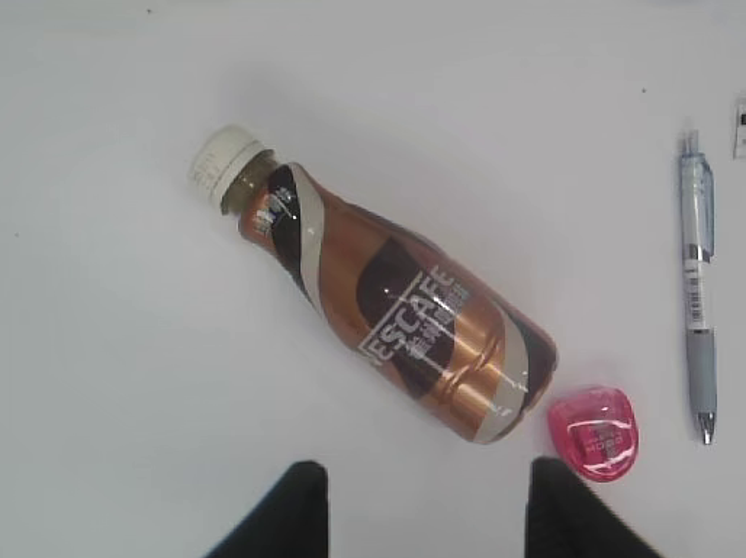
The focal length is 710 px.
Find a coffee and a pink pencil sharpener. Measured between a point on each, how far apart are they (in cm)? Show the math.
Coffee: pixel (401, 326), depth ≈ 27.6 cm
Pink pencil sharpener: pixel (595, 432), depth ≈ 32.7 cm
Difference in the image plane ≈ 10.0 cm
Depth difference = 32.7 - 27.6 = 5.1 cm
Total distance = √(difference in the image plane² + depth difference²) = √(10.0² + 5.1²) = 11.2 cm
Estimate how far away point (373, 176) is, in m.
0.33
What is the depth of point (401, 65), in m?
0.33
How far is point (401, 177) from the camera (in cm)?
33.0
